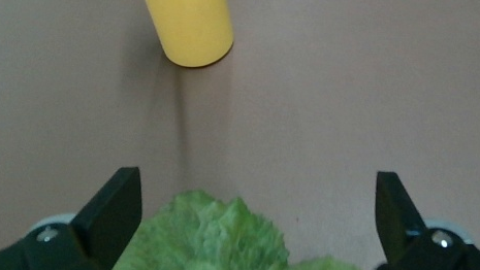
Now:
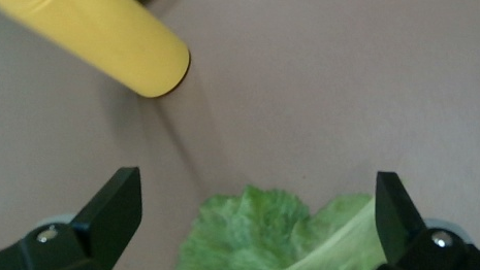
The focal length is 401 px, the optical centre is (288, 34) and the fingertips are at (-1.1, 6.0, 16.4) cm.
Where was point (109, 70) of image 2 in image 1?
[156, 16]
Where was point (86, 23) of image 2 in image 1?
out of view
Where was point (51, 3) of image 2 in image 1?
out of view
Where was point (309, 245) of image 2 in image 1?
out of view
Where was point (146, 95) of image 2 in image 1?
[171, 59]
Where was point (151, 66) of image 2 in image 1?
[194, 34]
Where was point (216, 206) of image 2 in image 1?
[197, 202]
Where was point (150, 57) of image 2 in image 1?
[202, 24]
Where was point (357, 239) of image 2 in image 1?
out of view
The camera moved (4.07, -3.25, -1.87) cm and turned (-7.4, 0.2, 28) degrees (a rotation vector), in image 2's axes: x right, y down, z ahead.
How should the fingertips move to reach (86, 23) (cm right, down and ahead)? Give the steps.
In image 1: out of view, so can't triangulate
Depth ≈ 27.5 cm
Right of the camera ≈ -14.0 cm
Down from the camera ≈ -0.8 cm
Offset = (right, down, depth) - fingertips = (-14.0, -0.8, 27.5) - (-1.1, 6.0, 16.4) = (-12.9, -6.8, 11.1) cm
Between the fingers? no
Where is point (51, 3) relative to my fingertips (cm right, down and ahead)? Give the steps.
In image 1: out of view, so can't triangulate
Depth ≈ 25.3 cm
Right of the camera ≈ -15.1 cm
Down from the camera ≈ -2.0 cm
Offset = (right, down, depth) - fingertips = (-15.1, -2.0, 25.3) - (-1.1, 6.0, 16.4) = (-14.0, -8.0, 8.9) cm
Between the fingers? no
